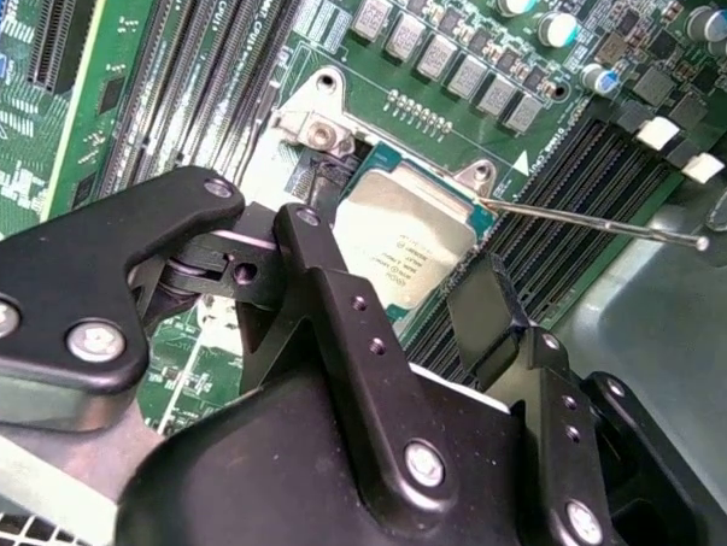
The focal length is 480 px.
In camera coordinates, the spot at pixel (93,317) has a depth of 6.2 cm.
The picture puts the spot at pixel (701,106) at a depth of 14.0 cm.
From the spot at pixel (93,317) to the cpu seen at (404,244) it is 10.3 cm.
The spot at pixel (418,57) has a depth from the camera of 13.1 cm.
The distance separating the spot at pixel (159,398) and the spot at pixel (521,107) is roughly 17.4 cm.
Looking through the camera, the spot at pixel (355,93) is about 13.9 cm away.
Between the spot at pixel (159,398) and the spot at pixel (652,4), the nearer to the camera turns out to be the spot at pixel (652,4).
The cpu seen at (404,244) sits 15.1 cm from the camera.
